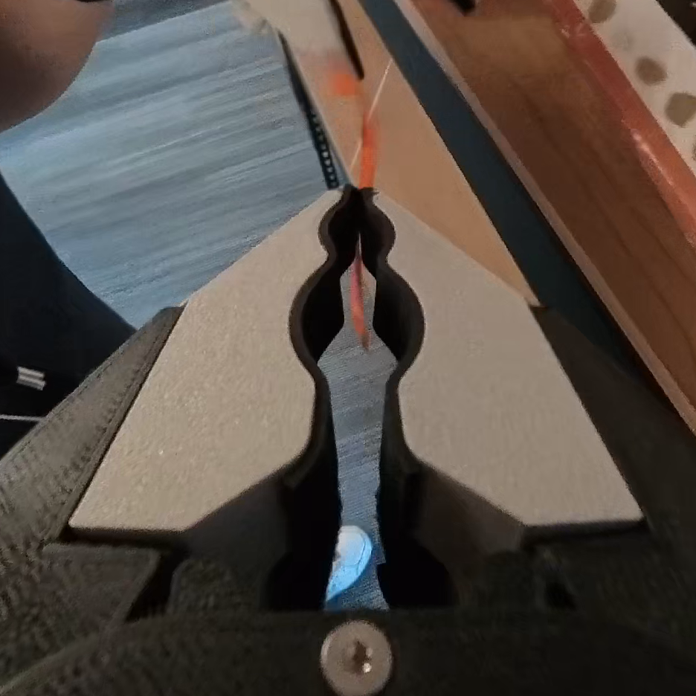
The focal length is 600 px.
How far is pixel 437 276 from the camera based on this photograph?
0.10 metres

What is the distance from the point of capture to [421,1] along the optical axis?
0.898 ft

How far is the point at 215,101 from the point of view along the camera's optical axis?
1925 mm

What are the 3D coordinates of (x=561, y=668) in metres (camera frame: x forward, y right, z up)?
(0.055, 0.018, -0.025)

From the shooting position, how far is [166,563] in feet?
0.22

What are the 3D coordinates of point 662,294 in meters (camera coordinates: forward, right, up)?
(0.198, 0.107, 0.021)

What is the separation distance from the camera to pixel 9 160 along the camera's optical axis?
1.96 m

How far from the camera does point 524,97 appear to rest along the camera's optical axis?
240mm

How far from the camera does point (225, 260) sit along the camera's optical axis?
5.474 feet

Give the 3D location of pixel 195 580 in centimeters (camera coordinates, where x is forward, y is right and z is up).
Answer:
(6.5, -1.5, -2.1)

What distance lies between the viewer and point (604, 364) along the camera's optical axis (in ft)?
0.28

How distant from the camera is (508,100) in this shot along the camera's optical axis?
0.789 ft
